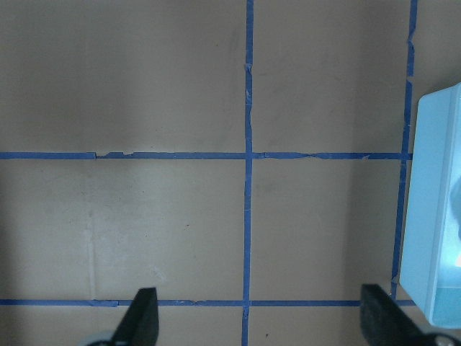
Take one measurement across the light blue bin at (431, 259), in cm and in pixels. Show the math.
True span ≈ 30.7 cm
Opposite edges: (430, 94), (430, 322)
Apparent span = 322 − 94 = 228 px
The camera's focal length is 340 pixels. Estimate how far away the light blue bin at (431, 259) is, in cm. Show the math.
Depth = focal length × true span ÷ apparent span = 340 × 30.7 ÷ 228 = 45.8 cm
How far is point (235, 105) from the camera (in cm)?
49.9
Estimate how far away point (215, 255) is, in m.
0.533
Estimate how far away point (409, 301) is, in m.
0.546
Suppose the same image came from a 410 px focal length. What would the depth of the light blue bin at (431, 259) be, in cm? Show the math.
Depth = focal length × true span ÷ apparent span = 410 × 30.7 ÷ 228 = 55.2 cm
